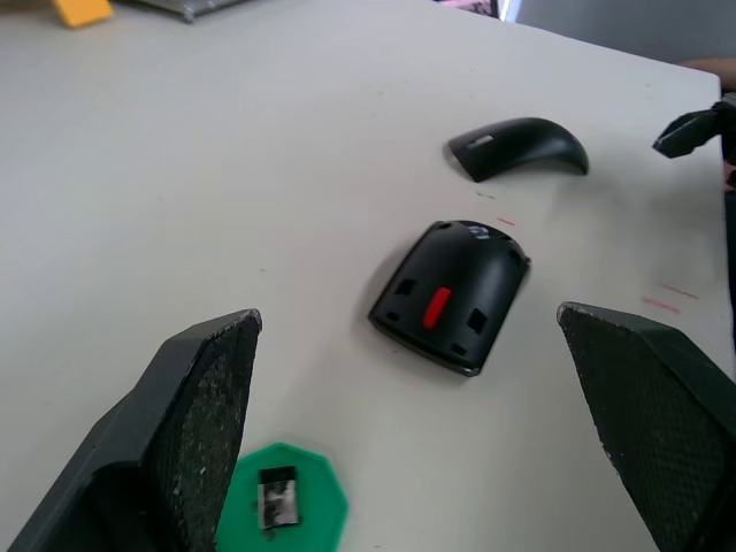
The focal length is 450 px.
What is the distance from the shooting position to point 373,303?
0.758 ft

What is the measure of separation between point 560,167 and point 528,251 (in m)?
0.12

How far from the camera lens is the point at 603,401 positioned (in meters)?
0.09

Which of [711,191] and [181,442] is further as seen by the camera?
[711,191]

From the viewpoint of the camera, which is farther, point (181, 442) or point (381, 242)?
point (381, 242)

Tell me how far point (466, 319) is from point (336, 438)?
0.248 ft

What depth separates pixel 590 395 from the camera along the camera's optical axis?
9.0cm

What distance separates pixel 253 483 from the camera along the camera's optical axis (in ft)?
0.52

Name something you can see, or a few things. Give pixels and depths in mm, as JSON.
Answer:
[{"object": "green octagonal disc", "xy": [322, 500], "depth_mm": 157}]

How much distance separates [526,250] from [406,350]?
0.11 metres

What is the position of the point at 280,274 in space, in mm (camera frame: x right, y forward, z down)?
(-49, 240, -2)

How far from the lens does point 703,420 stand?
6.0 centimetres

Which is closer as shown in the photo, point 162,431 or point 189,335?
point 162,431

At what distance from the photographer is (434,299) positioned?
0.20 m

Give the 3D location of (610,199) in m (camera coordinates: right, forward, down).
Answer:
(0.170, 0.316, -0.057)

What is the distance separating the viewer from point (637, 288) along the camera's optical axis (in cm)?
25.2

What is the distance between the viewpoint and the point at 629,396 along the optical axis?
76 millimetres
